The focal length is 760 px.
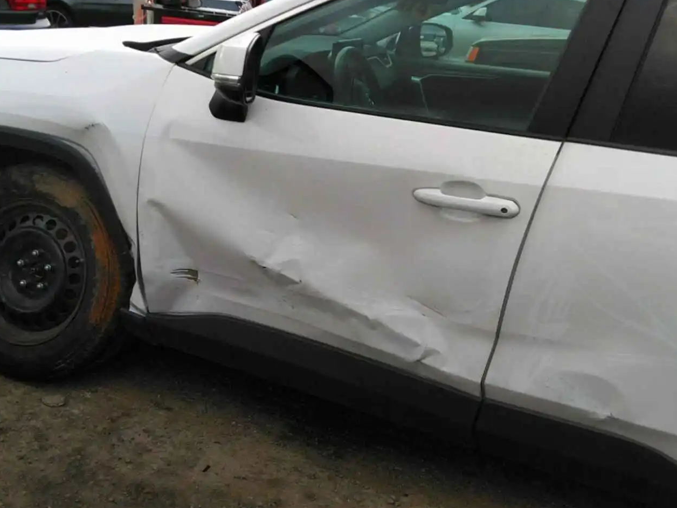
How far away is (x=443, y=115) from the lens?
2.20 m

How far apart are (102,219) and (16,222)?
1.36 ft

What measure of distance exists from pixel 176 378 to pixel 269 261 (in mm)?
1003

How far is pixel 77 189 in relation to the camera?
268cm

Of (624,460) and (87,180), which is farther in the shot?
(87,180)

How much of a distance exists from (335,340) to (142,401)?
99 cm

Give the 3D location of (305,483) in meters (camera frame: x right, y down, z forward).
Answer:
(-0.11, 0.75, 2.58)

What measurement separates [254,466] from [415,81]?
1.39m

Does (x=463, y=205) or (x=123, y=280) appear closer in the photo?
(x=463, y=205)

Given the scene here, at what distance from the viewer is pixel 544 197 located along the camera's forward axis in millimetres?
1994

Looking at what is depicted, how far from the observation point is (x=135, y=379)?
3.09 m

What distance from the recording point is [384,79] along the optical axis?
2.38 m

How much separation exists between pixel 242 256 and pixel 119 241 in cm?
49

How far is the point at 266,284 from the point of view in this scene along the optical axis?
2.42m

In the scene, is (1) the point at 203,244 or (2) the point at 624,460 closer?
(2) the point at 624,460

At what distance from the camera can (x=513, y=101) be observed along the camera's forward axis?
2.13m

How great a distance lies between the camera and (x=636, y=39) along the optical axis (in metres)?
2.01

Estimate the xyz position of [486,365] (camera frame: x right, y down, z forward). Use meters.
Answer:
(0.41, 0.31, 2.15)

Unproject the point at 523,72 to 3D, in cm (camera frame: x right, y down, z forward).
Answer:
(54, -53, 221)

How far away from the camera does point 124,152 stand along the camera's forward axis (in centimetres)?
252

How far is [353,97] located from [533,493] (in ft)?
4.88
